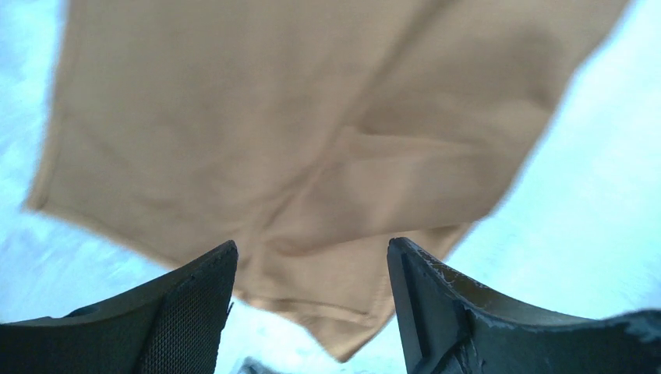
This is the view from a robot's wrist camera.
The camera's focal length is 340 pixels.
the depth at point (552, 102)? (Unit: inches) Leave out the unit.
7

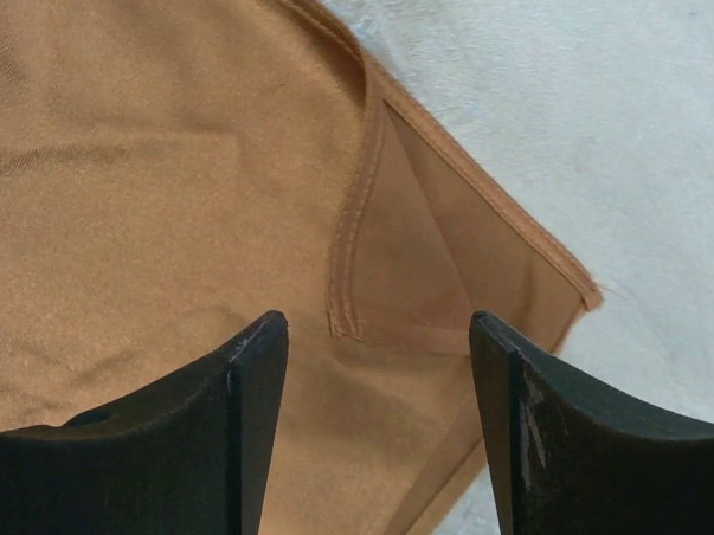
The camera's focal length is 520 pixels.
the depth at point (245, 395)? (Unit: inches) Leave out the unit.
4

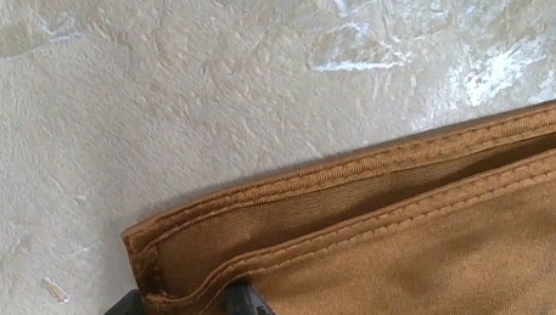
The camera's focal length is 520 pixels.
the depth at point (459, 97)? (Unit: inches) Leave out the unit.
6

